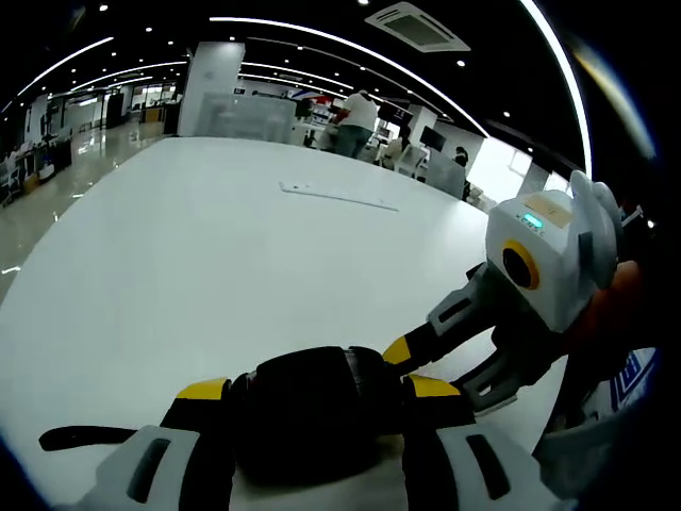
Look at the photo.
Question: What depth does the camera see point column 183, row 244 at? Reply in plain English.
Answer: Estimated at 22.5 centimeters.

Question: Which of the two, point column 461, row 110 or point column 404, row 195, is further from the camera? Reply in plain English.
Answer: It's point column 461, row 110.

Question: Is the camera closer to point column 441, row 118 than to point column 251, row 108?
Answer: no

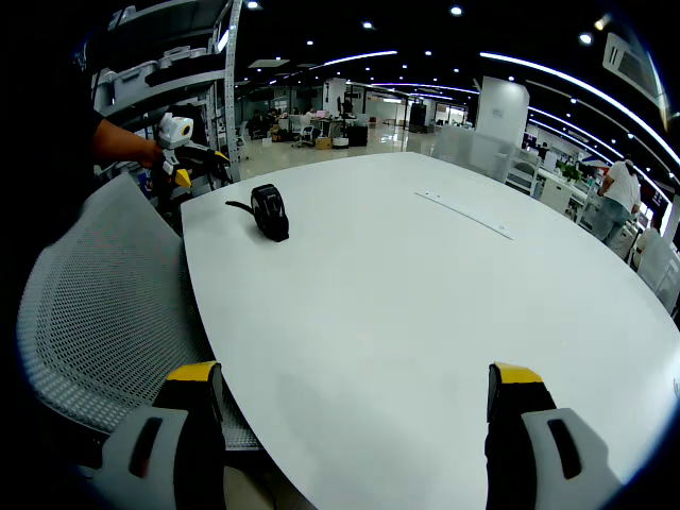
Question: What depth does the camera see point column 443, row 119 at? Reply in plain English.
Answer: Estimated at 503.0 centimeters.

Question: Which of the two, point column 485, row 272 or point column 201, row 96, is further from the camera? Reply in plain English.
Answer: It's point column 201, row 96.

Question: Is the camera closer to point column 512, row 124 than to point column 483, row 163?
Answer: no

